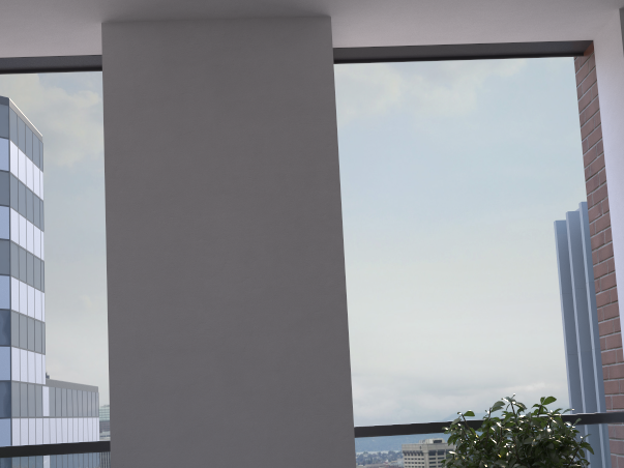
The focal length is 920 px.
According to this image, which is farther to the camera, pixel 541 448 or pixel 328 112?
pixel 328 112

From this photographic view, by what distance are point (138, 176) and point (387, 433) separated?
1575mm

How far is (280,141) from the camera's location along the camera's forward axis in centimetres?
400

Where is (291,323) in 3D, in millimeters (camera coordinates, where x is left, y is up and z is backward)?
(87, -377, -3844)

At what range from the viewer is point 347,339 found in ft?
12.6

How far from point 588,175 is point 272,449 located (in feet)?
7.06

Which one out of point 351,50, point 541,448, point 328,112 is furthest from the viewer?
point 351,50

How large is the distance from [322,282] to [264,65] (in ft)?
3.23

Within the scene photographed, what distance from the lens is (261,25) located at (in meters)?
4.10

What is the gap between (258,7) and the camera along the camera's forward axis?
3996mm

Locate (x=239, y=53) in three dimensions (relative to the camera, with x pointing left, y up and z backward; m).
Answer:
(0.31, 0.78, -4.07)

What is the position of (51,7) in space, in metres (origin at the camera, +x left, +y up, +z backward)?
(1.08, 0.94, -3.91)

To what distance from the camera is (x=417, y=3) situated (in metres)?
4.02

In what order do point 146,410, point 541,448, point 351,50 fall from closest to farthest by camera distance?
point 541,448 → point 146,410 → point 351,50

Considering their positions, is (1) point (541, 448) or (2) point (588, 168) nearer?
(1) point (541, 448)

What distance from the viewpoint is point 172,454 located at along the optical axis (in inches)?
147

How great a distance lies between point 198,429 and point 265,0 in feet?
5.94

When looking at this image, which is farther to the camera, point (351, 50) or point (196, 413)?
point (351, 50)

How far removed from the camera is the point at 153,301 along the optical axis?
3.85m

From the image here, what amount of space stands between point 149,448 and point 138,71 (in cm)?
161

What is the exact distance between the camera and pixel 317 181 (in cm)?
397

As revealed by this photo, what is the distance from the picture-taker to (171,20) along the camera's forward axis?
4.08m

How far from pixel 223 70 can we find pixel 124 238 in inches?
33.3
